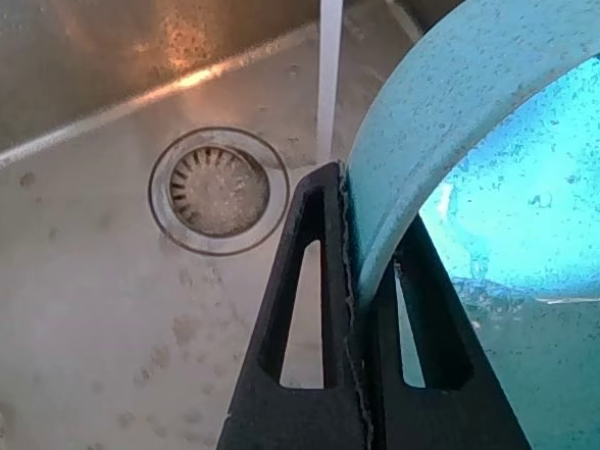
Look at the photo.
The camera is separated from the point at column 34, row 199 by 53.6 cm.
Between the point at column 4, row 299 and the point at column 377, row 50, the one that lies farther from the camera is the point at column 377, row 50.
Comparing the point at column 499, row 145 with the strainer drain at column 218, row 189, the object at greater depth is the strainer drain at column 218, row 189.
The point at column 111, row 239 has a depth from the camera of 53.4 cm.
